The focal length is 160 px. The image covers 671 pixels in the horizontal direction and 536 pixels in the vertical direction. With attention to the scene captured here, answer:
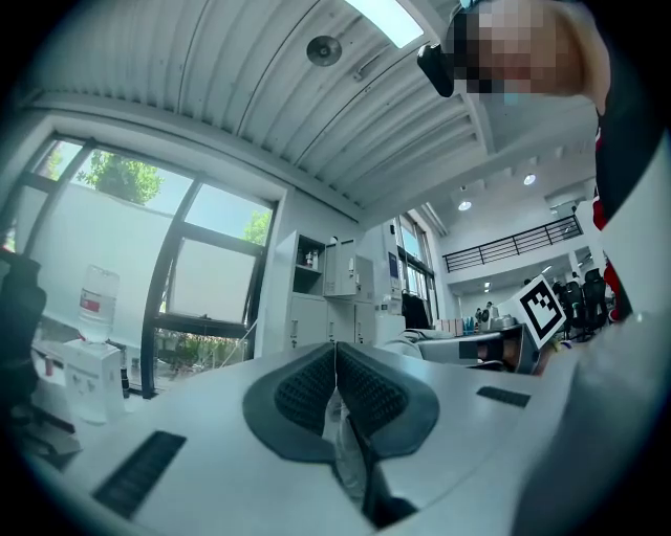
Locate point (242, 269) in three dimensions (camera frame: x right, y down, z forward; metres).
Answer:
(-1.069, 0.037, 1.658)

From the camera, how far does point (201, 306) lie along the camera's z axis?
131.4cm

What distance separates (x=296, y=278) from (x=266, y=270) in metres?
0.412

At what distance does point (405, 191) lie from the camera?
82.08 inches

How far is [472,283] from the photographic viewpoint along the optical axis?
12.225ft

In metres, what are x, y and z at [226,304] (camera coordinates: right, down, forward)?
(-1.178, 0.408, 1.491)

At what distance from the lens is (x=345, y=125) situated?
4.448 ft

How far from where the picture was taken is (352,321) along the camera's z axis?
1384 mm

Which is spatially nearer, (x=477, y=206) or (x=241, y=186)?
(x=241, y=186)

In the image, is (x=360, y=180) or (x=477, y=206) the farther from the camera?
(x=477, y=206)

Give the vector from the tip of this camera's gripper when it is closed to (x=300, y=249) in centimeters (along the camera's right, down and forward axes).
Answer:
(-33.1, -20.2, 127.8)

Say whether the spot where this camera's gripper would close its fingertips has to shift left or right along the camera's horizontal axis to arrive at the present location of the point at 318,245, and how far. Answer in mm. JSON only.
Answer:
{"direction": "left", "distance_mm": 173}

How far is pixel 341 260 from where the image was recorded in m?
1.275

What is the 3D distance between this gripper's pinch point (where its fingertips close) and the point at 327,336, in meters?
1.168

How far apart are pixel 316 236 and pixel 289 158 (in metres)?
1.066

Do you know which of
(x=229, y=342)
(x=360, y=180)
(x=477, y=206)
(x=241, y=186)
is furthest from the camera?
(x=477, y=206)

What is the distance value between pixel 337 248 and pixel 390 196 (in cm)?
158.0

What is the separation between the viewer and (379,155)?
1.708 meters

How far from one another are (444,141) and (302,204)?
6.329ft

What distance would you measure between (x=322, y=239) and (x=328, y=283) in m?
0.963

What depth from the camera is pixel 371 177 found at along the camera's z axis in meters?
2.046

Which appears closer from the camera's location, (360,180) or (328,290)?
(328,290)

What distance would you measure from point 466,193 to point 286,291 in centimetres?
491.3

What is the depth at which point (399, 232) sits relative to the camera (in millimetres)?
4103

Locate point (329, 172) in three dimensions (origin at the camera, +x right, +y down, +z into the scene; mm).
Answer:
(-96, -1286, 1983)

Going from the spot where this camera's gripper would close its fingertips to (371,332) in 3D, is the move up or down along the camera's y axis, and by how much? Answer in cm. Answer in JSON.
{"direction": "down", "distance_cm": 61.8}

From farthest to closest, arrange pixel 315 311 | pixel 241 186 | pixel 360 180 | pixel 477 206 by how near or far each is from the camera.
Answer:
pixel 477 206 → pixel 360 180 → pixel 241 186 → pixel 315 311
